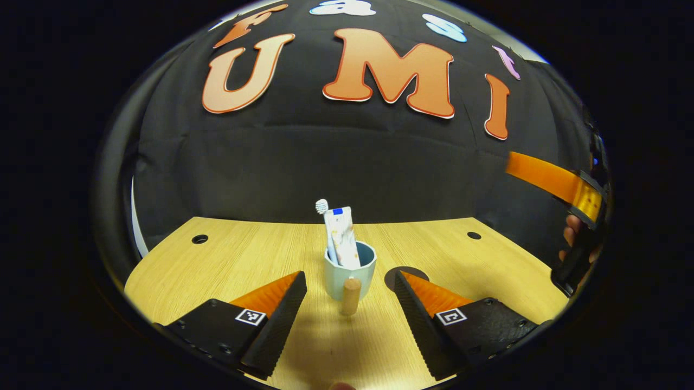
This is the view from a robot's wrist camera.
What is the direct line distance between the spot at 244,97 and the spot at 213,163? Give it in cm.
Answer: 23.7 centimeters
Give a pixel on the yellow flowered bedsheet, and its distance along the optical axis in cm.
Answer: The camera can't see the yellow flowered bedsheet from here.
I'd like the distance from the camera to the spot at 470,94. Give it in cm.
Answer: 36.0 centimeters
